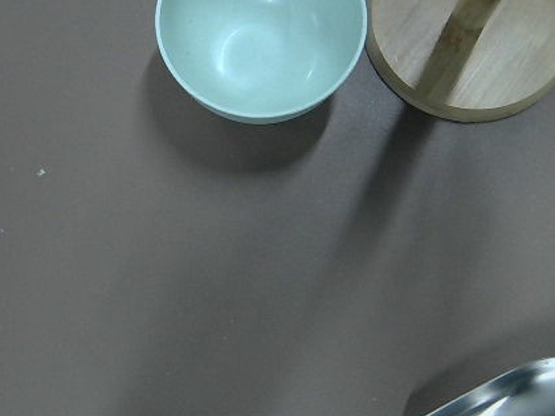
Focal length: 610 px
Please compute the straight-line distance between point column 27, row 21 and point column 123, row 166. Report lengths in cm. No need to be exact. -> 14 centimeters
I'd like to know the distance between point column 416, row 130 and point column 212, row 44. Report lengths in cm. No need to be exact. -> 16 centimeters
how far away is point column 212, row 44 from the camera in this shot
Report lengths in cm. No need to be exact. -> 44 centimeters
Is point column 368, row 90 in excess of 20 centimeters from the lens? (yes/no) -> yes
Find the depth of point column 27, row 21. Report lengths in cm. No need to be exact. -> 45 centimeters
